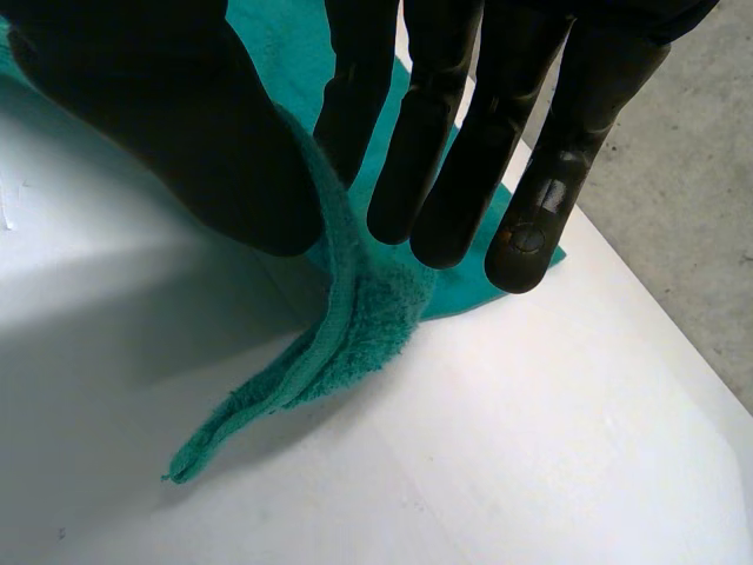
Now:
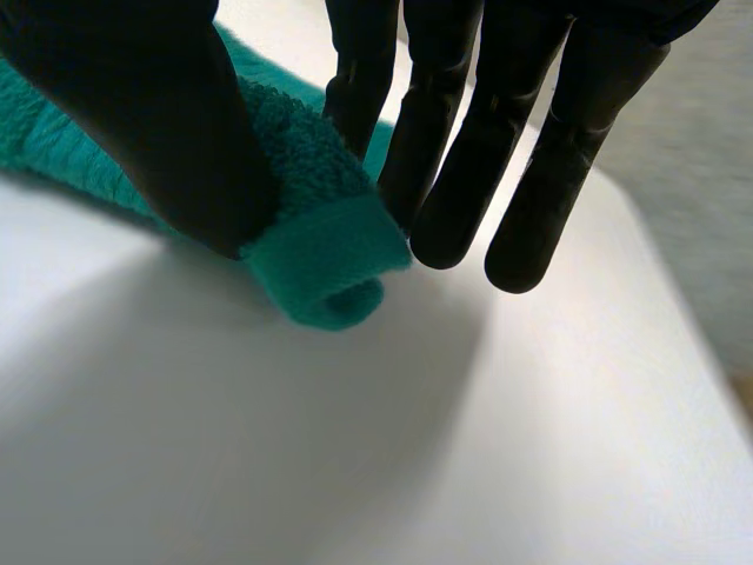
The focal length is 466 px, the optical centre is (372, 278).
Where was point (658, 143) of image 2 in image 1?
out of view
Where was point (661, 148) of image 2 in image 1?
out of view
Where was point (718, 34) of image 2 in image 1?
out of view
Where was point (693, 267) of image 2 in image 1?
out of view
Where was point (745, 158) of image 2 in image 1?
out of view
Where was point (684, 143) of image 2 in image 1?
out of view
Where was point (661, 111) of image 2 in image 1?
out of view
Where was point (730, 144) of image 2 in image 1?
out of view
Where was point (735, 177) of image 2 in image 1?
out of view
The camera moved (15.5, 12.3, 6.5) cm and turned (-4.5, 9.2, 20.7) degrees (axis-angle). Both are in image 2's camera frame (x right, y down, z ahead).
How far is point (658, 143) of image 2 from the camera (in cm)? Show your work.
In image 1: out of view, so can't triangulate
Depth by eye ≈ 55.7 cm
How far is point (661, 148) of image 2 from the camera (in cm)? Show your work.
In image 1: out of view, so can't triangulate
Depth by eye ≈ 55.9 cm
